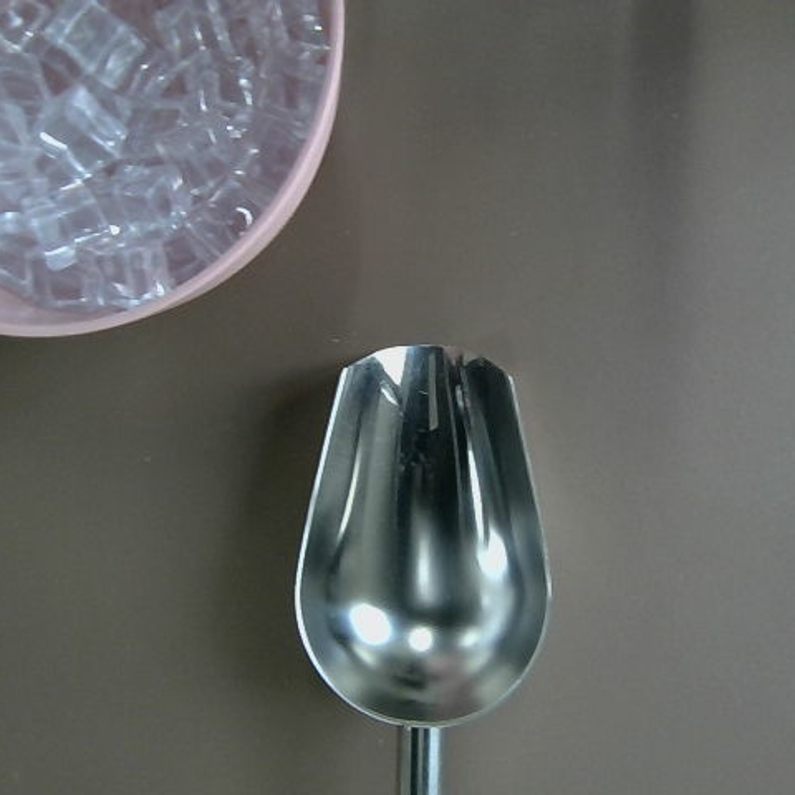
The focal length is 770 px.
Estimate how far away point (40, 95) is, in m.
0.29
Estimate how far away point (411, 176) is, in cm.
32.7
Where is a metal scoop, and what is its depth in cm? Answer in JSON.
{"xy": [421, 588], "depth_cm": 30.5}
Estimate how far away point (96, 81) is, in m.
0.29
